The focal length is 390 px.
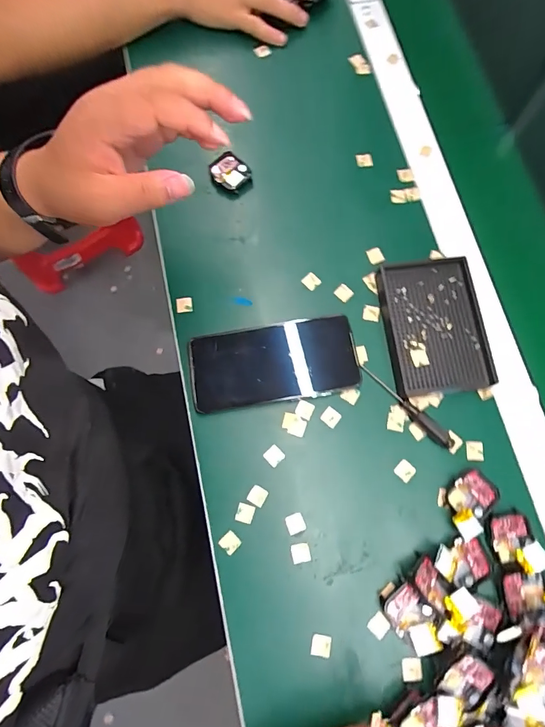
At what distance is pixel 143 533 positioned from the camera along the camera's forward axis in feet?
1.519

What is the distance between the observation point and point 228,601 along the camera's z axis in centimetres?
35.0

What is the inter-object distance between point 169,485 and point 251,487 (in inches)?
6.16

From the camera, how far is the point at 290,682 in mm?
332

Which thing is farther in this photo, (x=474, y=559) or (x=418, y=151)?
(x=418, y=151)

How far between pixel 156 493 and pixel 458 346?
377 millimetres

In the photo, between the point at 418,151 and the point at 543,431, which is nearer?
the point at 543,431

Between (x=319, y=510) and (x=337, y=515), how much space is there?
17mm

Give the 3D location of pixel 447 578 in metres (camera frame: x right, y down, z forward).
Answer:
(0.148, 0.181, 0.332)

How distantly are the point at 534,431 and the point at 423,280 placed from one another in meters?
0.188

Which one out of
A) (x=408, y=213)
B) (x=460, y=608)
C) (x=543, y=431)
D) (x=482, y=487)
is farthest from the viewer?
(x=408, y=213)

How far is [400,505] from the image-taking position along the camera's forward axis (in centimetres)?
36.4

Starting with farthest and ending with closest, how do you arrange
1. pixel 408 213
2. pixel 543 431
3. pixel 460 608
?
pixel 408 213
pixel 543 431
pixel 460 608

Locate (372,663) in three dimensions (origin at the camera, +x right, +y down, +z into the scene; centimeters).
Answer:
(8.6, 25.5, 33.6)

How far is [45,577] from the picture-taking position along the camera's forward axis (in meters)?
0.274

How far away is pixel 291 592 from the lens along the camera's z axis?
352 millimetres

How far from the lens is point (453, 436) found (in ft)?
1.232

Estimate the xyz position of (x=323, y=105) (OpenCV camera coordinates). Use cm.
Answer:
(6.2, -31.2, 47.7)

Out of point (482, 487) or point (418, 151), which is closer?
point (482, 487)

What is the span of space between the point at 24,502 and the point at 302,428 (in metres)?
0.232

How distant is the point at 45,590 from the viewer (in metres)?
0.274

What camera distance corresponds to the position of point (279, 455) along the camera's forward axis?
1.240ft

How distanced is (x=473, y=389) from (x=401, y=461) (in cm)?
10.1
